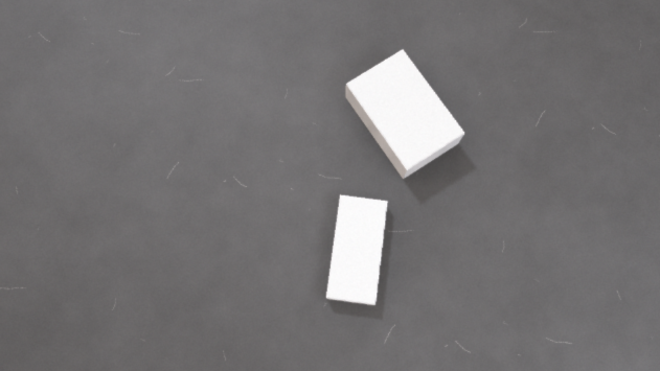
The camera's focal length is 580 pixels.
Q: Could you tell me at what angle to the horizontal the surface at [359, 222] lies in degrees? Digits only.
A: 0
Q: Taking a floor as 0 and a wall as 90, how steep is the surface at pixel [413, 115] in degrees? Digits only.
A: 0
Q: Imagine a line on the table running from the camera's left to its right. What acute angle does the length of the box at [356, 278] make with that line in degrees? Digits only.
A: 82
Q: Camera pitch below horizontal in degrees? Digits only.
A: 76
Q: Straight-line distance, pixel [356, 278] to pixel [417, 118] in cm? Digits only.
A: 11
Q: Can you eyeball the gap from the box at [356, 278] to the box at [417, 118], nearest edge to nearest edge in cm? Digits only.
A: 2
